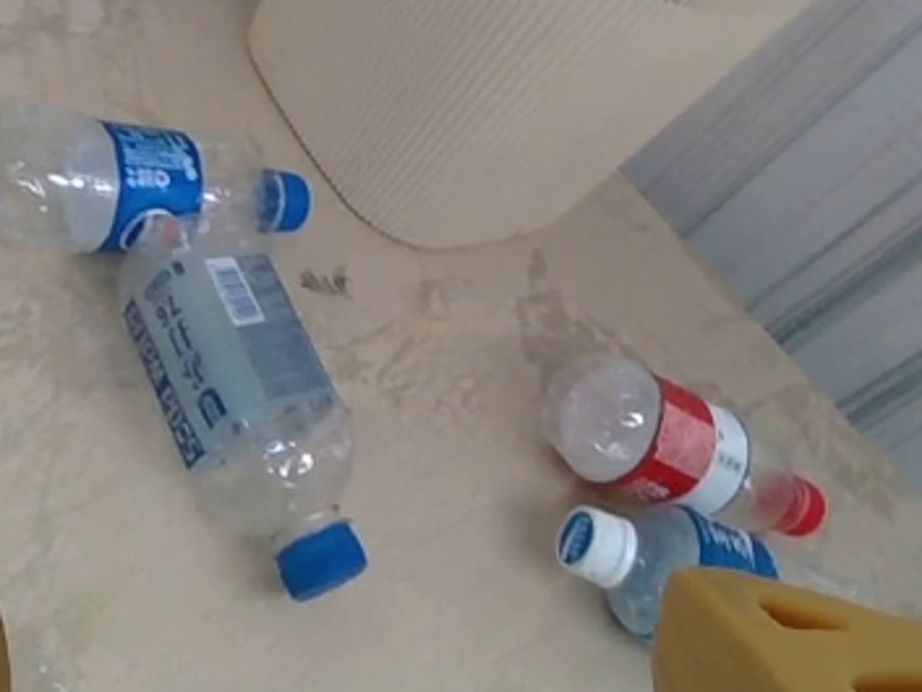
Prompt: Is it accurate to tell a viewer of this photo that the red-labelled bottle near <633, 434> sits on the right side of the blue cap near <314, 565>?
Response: yes

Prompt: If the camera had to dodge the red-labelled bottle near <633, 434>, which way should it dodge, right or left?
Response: left

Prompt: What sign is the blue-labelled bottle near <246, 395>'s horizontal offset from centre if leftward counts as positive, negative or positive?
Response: positive

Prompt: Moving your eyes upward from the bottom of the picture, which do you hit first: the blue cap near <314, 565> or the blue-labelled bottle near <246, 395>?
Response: the blue cap

